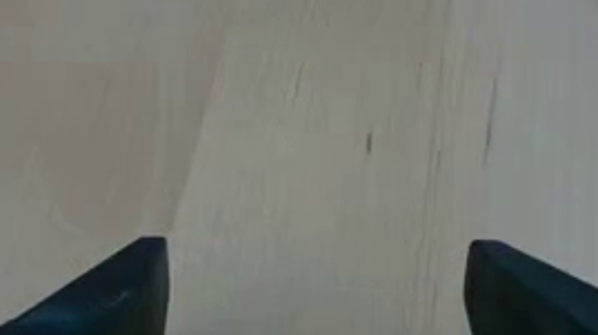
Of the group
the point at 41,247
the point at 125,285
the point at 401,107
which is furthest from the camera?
the point at 401,107

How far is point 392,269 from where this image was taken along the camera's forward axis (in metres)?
0.14

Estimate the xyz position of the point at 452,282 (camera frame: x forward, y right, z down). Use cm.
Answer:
(13.6, 2.8, 2.1)

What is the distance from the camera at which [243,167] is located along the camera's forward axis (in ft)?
0.47

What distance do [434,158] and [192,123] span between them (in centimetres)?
4.9

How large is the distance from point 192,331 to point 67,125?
0.162 feet

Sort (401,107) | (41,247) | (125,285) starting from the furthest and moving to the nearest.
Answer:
1. (401,107)
2. (41,247)
3. (125,285)

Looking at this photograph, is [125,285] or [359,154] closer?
[125,285]

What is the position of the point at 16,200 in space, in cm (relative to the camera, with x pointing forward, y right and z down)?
(13.5, -5.5, 0.6)

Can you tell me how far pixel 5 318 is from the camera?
0.410 ft

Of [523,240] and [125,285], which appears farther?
[523,240]

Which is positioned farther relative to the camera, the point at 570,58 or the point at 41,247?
the point at 570,58

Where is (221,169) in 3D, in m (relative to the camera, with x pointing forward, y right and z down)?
(0.142, -0.016, 0.000)

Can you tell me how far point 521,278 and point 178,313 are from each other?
0.06m

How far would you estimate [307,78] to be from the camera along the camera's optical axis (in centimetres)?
15.2

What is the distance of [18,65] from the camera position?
14.7 centimetres

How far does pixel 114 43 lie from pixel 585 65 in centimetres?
10.2

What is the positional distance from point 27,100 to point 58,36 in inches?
0.66

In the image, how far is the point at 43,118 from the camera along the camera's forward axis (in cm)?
14.2

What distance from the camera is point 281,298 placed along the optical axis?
0.432 ft

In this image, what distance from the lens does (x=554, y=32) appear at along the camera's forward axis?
163mm

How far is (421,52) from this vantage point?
15.8cm

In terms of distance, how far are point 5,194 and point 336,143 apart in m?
0.07
